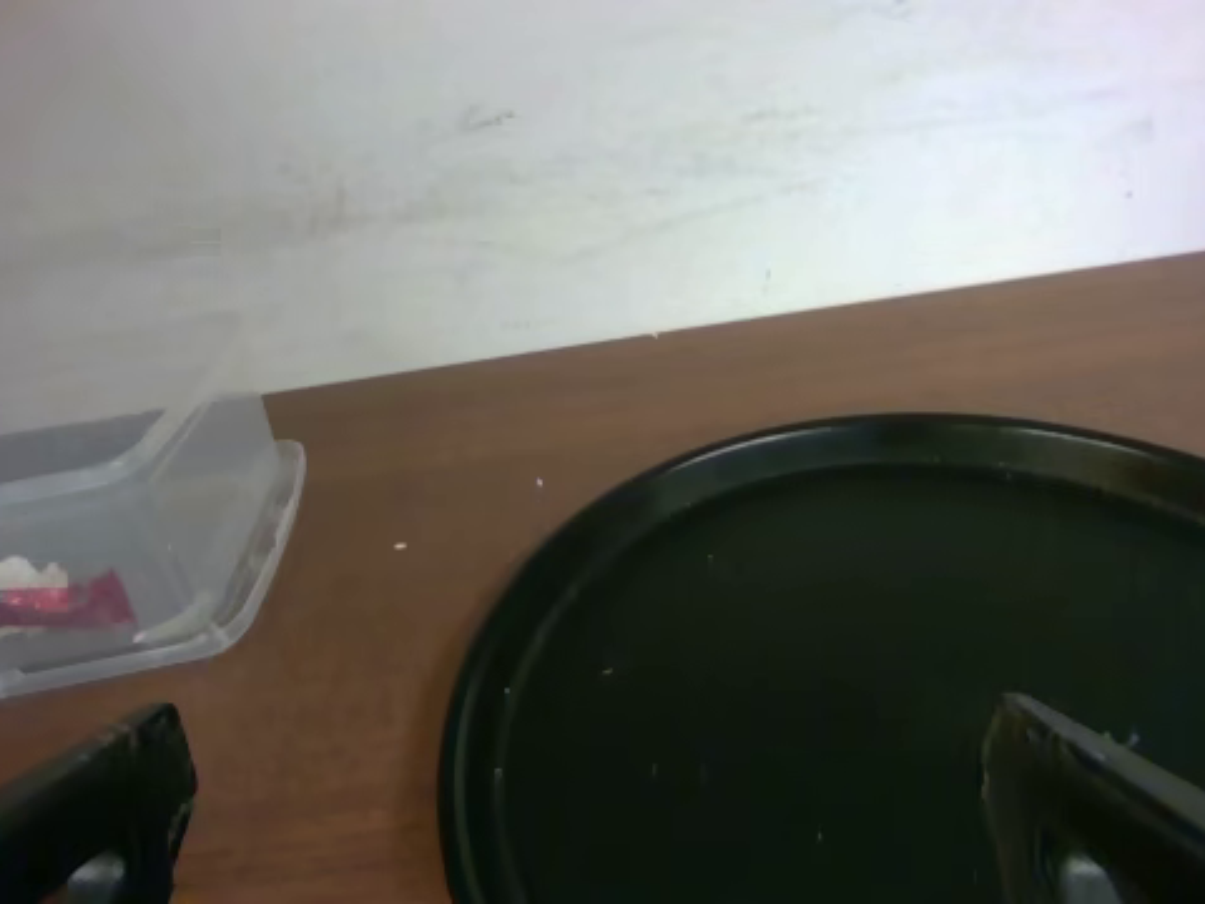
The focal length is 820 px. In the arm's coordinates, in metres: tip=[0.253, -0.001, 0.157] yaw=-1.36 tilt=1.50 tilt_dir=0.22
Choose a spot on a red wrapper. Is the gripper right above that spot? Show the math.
Red wrapper: at (91, 603)
Spot straight below the gripper: below the picture
Error right in the picture ~ -0.250 m
Error up in the picture ~ 0.220 m
Picture right, in the arm's axes = (cos(yaw), sin(yaw)) = (cos(-1.36), sin(-1.36)) = (0.209, -0.978)
Picture up, in the arm's axes = (-sin(yaw), cos(yaw)) = (0.978, 0.209)
Move = error right * picture right + error up * picture up = -0.250 * (0.209, -0.978) + 0.220 * (0.978, 0.209) = (0.163, 0.290) m
Target = tip + move = (0.253, -0.001) + (0.163, 0.290) = (0.416, 0.289) m
Length of the move = sqrt(0.163**2 + 0.290**2) = 0.333 m
Lined up (within 0.02 m)? 0.333 >= 0.02, so no
